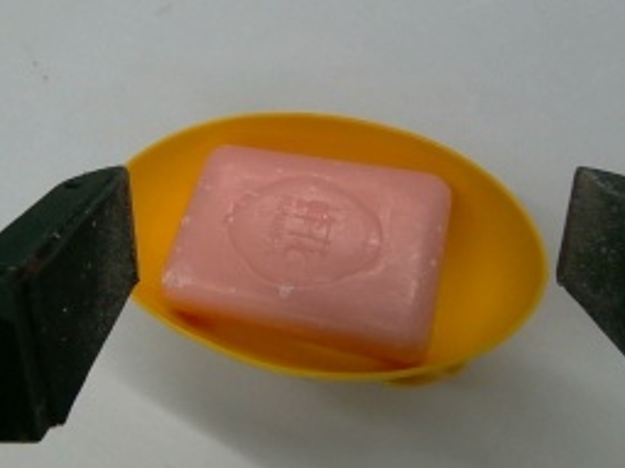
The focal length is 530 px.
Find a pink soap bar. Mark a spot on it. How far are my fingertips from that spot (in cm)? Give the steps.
Where the fingertips would meet: at (345, 207), depth ≈ 11.2 cm
Pink soap bar: at (310, 243), depth ≈ 14.5 cm
Ahead = object depth - fingertip depth = 14.5 - 11.2 = 3.3 cm
Right of the fingertips ≈ -0.7 cm
Down from the fingertips ≈ 1.2 cm
Total distance = sqrt(ahead^2 + right^2 + down^2) = sqrt(3.3^2 + (-0.7)^2 + 1.2^2) = 3.6 cm
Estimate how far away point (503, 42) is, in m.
0.24
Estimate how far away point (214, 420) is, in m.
0.18
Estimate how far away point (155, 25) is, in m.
0.28
